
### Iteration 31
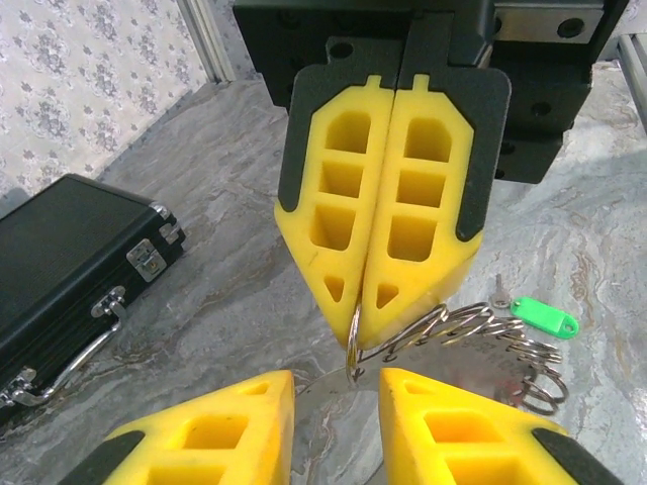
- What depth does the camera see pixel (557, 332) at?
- ~294 mm
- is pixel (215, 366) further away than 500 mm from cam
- No
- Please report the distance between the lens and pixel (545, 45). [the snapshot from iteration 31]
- ~110 mm
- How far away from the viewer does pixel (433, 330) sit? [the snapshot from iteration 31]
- ~110 mm

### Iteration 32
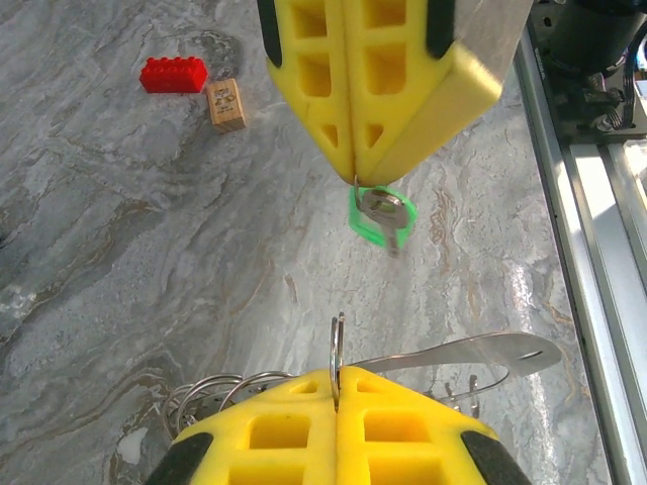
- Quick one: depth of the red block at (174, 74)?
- ~413 mm
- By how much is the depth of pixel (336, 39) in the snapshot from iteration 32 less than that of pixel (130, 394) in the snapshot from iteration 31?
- 244 mm
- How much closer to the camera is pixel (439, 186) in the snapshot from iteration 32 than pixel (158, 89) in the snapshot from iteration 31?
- 391 mm
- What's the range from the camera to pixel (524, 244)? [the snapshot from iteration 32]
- ~295 mm
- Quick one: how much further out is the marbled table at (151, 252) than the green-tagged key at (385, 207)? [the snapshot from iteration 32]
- ~218 mm
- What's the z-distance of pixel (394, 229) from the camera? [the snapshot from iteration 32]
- ~121 mm
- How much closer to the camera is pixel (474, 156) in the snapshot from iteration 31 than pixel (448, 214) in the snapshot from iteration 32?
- 225 mm
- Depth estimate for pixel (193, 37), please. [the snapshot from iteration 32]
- ~476 mm
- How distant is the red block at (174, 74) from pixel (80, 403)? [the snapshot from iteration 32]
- ~321 mm
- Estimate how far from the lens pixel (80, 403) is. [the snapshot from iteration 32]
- ~277 mm
